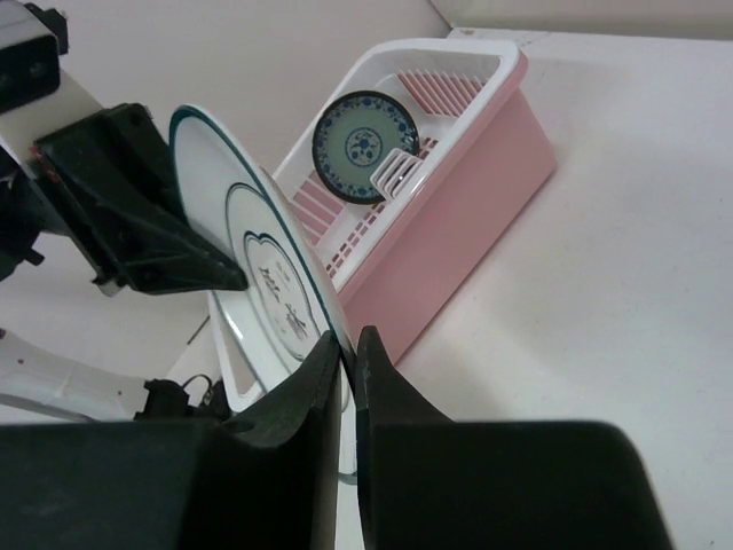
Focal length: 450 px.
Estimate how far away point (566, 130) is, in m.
0.50
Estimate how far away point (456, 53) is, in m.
0.45
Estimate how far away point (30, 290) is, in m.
0.79
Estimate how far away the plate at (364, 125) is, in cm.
60.7
